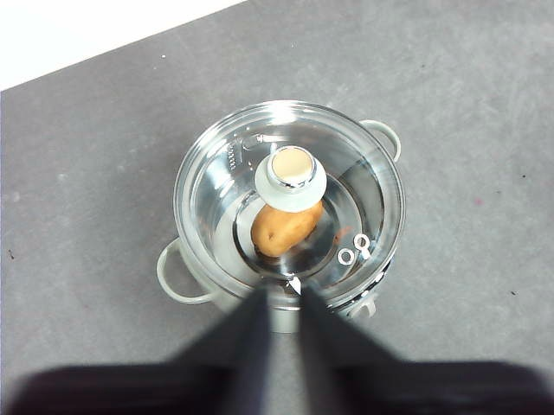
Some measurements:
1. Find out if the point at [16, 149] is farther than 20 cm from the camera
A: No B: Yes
B
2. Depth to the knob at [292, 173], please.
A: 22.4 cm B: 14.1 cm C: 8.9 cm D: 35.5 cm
D
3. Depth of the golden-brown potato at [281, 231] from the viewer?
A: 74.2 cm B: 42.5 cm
B
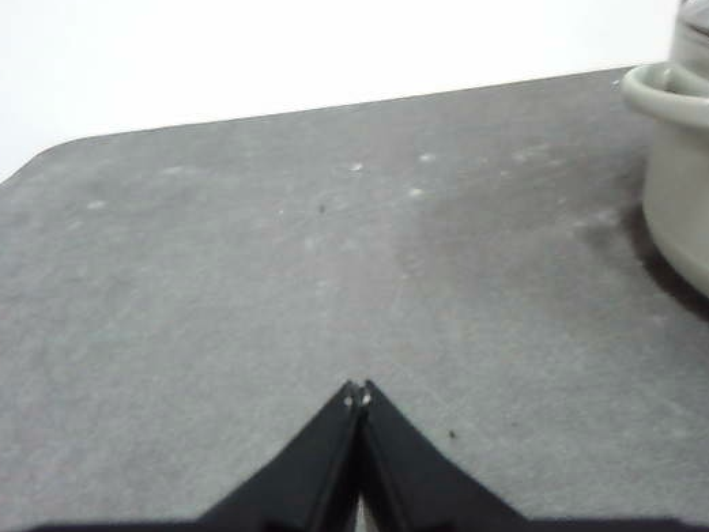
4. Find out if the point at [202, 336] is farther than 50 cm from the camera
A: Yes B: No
B
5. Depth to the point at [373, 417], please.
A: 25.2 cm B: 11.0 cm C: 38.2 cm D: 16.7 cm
B
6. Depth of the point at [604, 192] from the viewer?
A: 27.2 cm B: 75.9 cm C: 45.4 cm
C
